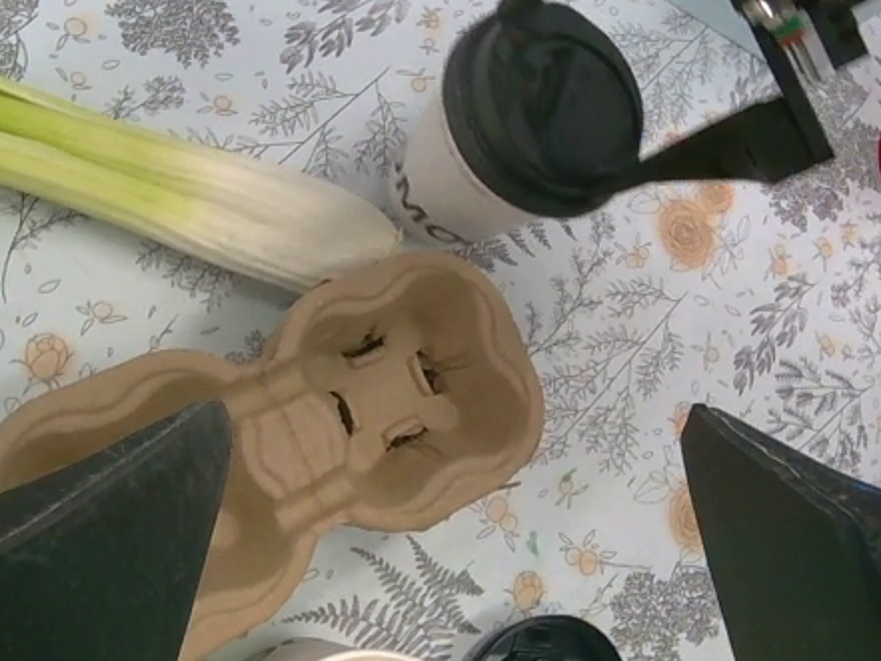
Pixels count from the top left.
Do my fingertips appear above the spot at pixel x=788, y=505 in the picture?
yes
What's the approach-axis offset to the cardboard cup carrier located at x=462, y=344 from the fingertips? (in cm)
13.3 centimetres
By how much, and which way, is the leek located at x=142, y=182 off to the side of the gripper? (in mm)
left: 135 millimetres
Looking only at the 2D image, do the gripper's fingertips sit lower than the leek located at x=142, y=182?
yes
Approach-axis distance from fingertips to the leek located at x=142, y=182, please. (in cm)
17.5 centimetres
